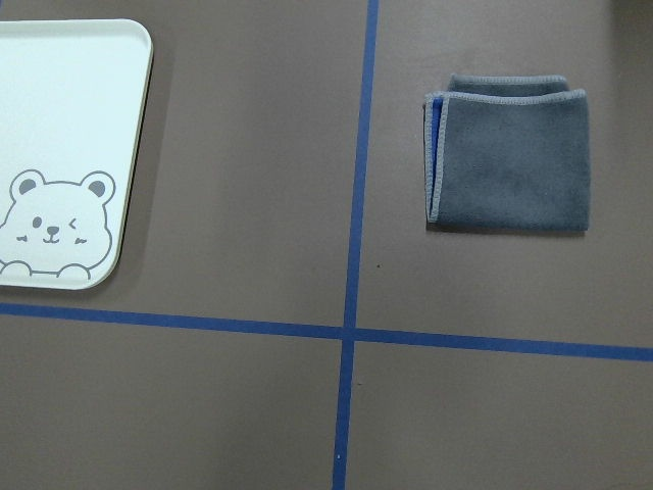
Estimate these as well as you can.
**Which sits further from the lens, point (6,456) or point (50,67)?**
point (50,67)

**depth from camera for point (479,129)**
396 millimetres

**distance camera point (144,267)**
411 millimetres

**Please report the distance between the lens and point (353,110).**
425 millimetres

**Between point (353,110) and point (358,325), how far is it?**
190 millimetres

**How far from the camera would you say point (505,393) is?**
358 millimetres

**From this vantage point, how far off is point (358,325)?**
381 millimetres

